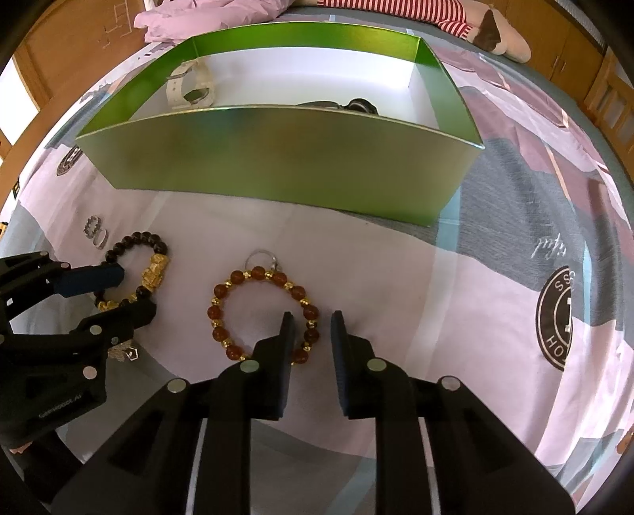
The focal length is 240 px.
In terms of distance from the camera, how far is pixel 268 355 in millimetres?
85

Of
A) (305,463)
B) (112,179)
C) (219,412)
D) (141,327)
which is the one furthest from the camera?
(112,179)

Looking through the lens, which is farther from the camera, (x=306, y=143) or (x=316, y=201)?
(x=316, y=201)

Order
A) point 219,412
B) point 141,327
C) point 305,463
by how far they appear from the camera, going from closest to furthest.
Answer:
point 219,412 → point 305,463 → point 141,327

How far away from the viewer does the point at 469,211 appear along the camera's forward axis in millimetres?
144

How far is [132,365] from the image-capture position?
106 mm

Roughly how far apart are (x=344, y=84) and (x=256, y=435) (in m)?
0.298

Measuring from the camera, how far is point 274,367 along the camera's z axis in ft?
0.258

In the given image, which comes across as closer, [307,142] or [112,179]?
[307,142]

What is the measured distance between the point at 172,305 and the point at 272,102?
0.635 feet

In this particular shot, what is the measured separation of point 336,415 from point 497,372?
98 millimetres

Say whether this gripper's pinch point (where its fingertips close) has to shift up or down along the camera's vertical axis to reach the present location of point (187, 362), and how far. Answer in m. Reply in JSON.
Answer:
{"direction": "down", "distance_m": 0.020}

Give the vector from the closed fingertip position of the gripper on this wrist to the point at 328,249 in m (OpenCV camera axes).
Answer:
(0.007, -0.041, 0.005)

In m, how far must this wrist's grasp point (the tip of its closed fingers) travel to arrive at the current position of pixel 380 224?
0.069

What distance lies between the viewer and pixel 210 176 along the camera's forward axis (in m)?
0.134

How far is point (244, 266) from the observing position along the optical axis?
131 mm

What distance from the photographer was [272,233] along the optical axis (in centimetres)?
13.9

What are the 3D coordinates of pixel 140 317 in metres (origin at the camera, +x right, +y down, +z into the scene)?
(-0.098, 0.034, 0.110)

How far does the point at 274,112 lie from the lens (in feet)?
0.282

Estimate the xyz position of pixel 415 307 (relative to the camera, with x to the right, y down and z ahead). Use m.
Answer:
(0.055, 0.027, 0.121)

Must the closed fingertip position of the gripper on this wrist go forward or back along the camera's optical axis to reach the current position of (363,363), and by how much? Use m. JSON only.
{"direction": "back", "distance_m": 0.049}

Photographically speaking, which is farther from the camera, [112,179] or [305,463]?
[112,179]

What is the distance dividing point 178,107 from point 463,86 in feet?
1.108

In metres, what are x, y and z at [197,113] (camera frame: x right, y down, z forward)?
(-0.053, -0.066, 0.088)

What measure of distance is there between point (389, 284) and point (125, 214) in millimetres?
198

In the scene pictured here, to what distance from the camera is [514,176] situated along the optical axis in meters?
0.156

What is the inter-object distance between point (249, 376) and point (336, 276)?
0.072 m
